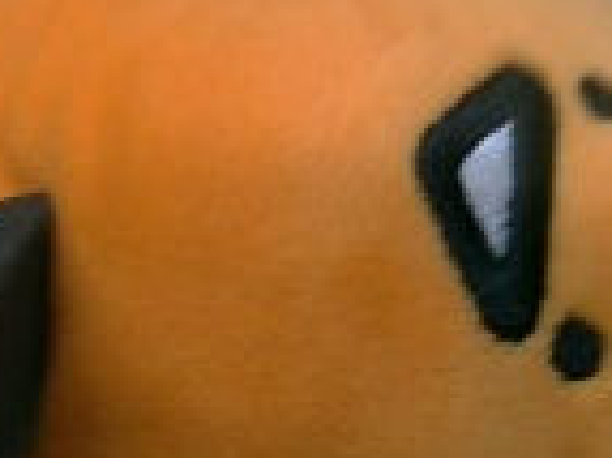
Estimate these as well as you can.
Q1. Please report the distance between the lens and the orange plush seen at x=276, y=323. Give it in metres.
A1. Around 0.085 m.

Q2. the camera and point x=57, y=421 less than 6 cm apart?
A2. No.

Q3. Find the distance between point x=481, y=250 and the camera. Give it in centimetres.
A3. The camera is 8.7 cm from point x=481, y=250.

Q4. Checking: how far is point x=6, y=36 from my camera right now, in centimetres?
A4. Close to 9.9 cm.

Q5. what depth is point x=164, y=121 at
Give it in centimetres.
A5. The camera is 8.8 cm from point x=164, y=121.

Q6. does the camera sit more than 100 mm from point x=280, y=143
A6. No.

